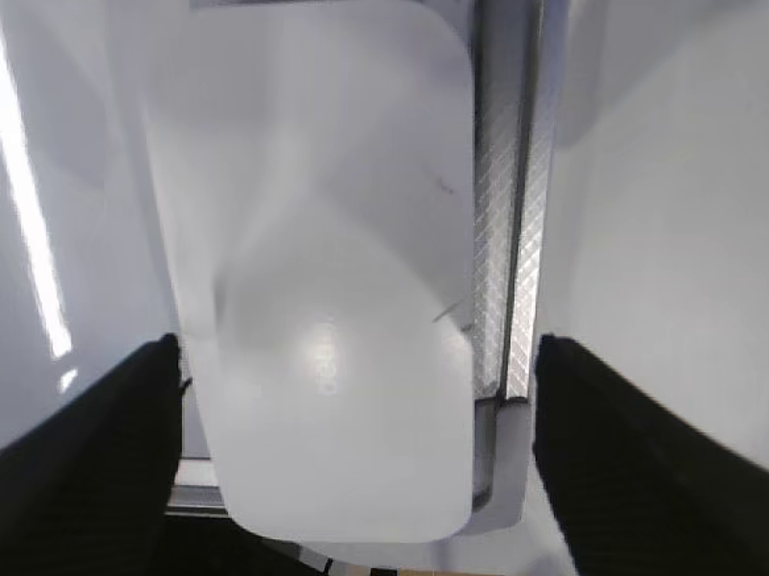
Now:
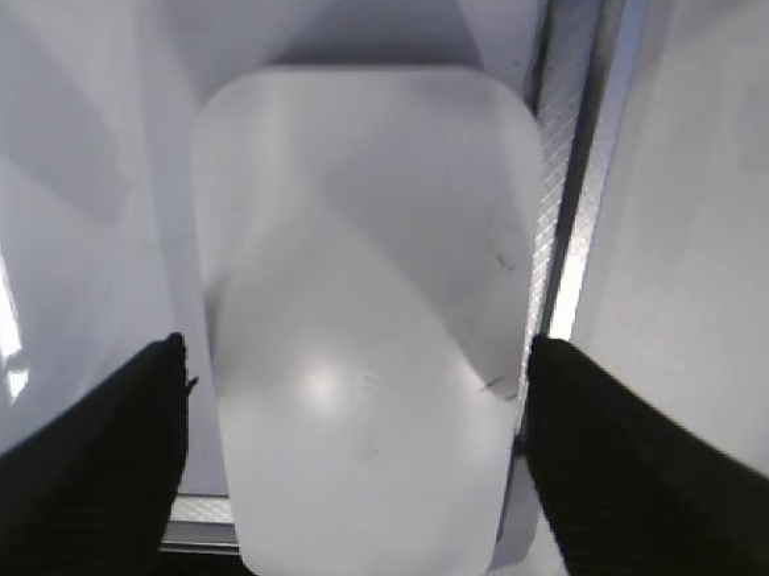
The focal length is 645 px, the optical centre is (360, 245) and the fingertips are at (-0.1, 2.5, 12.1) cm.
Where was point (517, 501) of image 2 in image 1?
[505, 460]
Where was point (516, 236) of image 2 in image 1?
[455, 163]
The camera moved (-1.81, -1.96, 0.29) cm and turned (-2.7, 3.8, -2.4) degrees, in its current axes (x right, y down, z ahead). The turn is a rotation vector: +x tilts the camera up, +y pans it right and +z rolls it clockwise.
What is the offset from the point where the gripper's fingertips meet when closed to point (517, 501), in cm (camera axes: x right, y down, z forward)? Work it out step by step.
Match in image 1: (505, 460)
Lens distortion: small
Without the rotation = (505, 460) rotated by (2.7, -3.8, 2.4) degrees = (451, 429)
Shift in y = 429 - 501 = -72 px
Pixels from centre = 429 - 245 = 184 px
Depth = (focal length · move down - pixels from centre · move ahead) / shift = (645 · (-1.96) - 184 · 0.29) / (-72) = (-1264.2 - 53.36) / (-72) = -1317.56 / (-72) = 18.3 cm
Right of the camera = (x - centre x) · depth / focal length = (517 - 360) · 18.3 / 645 = 4.5 cm
Down from the camera = (y - centre y) · depth / focal length = (501 - 245) · 18.3 / 645 = 7.3 cm
From the fingertips = (right, down, depth) - fingertips = (4.5, 7.3, 18.3) - (-0.1, 2.5, 12.1) = (4.6, 4.8, 6.2) cm
If I closed now, would that point be between the fingertips? no
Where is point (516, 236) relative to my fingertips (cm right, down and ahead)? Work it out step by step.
Match in image 1: (455, 163)
Lens distortion: small
Without the rotation = (455, 163) rotated by (2.7, -3.8, 2.4) degrees = (416, 136)
Shift in x = 416 - 516 = -100 px
Pixels from centre = 416 - 360 = 56 px
Depth = (focal length · move right - pixels from centre · move ahead) / shift = (645 · (-1.81) - 56 · 0.29) / (-100) = (-1167.45 - 16.24) / (-100) = -1183.69 / (-100) = 11.8 cm
Right of the camera = (x - centre x) · depth / focal length = (516 - 360) · 11.8 / 645 = 2.9 cm
Down from the camera = (y - centre y) · depth / focal length = (236 - 245) · 11.8 / 645 = -0.2 cm
From the fingertips = (right, down, depth) - fingertips = (2.9, -0.2, 11.8) - (-0.1, 2.5, 12.1) = (3.0, -2.7, -0.3) cm
If I closed now, would that point be between the fingertips? no
